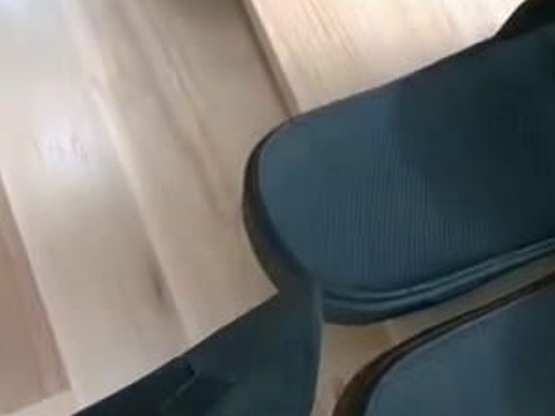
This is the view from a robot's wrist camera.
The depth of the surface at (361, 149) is 0.205 metres.
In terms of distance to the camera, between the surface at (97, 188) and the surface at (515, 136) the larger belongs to the surface at (97, 188).
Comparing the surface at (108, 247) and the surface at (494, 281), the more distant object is the surface at (108, 247).
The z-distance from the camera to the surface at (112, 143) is 0.284 metres.
